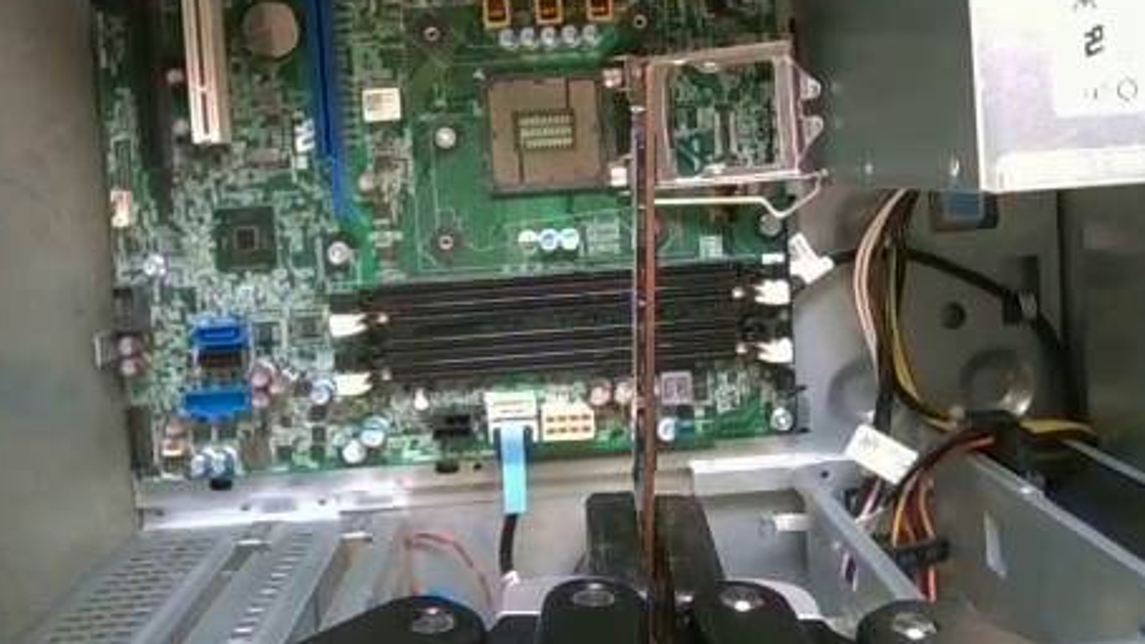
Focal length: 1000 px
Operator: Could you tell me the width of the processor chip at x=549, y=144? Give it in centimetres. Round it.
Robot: Around 4 centimetres.
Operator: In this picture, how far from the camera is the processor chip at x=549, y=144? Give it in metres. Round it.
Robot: Around 0.36 metres.
